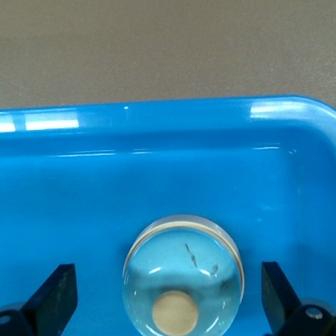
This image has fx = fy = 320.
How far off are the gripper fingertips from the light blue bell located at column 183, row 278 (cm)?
I'd put it at 2.8 centimeters.
